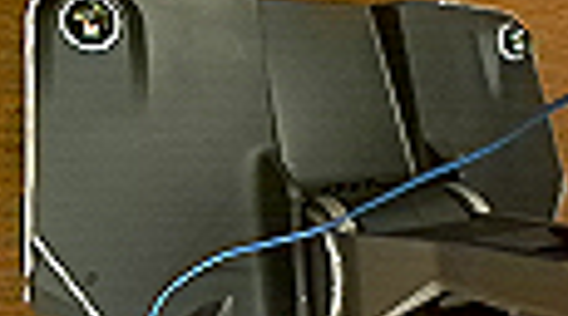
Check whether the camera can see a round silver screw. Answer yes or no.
yes

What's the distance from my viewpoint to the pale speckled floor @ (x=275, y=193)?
pale speckled floor not visible

